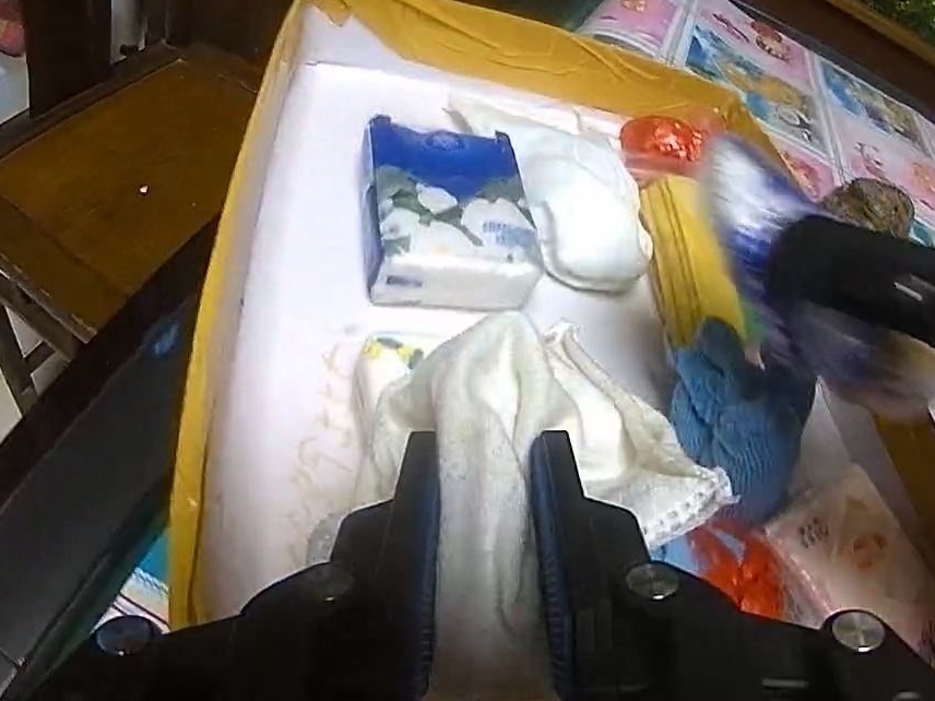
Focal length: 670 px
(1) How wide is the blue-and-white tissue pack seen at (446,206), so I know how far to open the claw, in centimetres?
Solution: Maybe 5 centimetres.
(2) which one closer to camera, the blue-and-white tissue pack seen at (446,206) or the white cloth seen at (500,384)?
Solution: Should be the white cloth.
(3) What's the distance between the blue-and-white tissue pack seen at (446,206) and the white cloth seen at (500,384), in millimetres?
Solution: Just about 109 millimetres.
